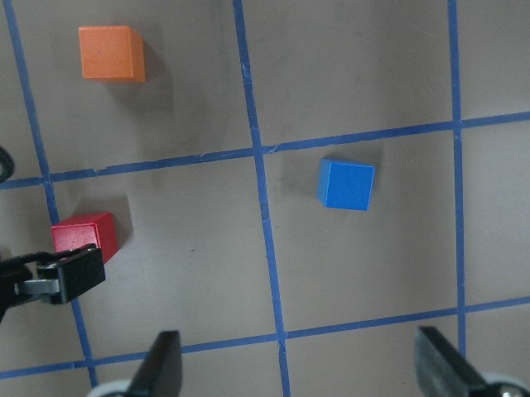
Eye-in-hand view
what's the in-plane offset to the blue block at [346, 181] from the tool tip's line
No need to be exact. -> Move the gripper 7 cm to the right and 5 cm up.
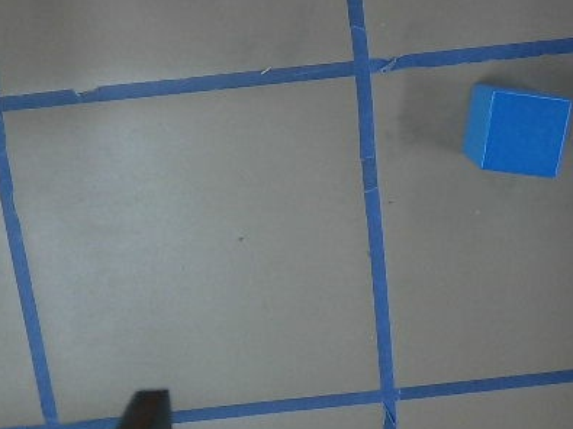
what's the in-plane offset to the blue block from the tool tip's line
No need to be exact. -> Move the gripper 11 cm to the right and 5 cm up.
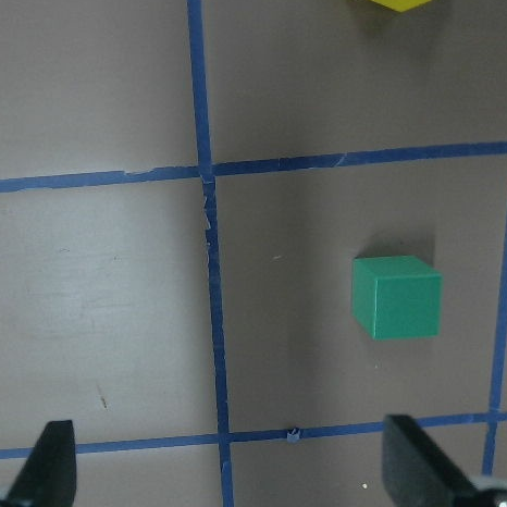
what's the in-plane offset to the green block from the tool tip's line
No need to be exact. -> Move the gripper 14 cm to the right and 0 cm up.
